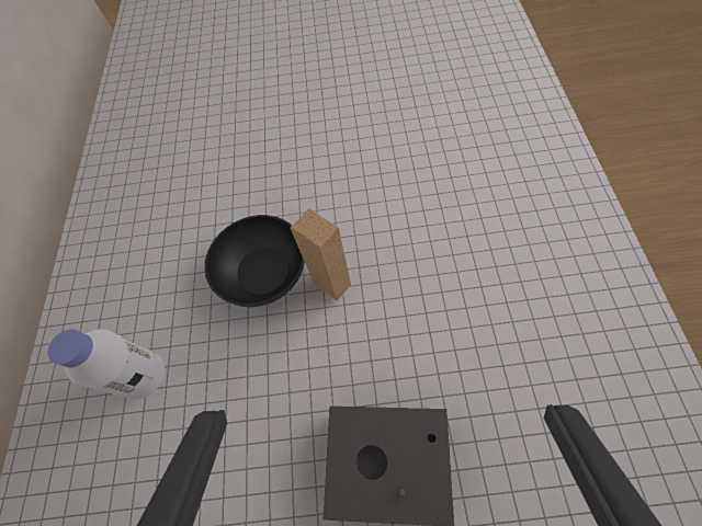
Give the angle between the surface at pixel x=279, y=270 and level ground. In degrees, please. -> 0
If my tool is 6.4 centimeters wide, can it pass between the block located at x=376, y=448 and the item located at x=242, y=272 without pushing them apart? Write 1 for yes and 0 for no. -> 1
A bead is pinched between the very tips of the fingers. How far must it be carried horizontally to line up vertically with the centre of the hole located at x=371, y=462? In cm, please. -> 1.7
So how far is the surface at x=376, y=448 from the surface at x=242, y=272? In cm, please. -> 25.0
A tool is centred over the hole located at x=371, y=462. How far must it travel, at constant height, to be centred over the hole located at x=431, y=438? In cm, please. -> 5.6
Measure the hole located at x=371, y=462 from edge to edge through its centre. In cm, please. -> 2.7
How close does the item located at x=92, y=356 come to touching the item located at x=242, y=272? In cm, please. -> 8.9
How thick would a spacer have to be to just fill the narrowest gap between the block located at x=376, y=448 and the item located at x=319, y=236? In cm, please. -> 11.9
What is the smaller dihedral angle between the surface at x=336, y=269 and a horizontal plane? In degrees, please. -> 90
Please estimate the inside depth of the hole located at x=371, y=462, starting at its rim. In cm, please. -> 1.3
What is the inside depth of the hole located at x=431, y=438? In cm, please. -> 1.2
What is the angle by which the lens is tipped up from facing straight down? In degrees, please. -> 27
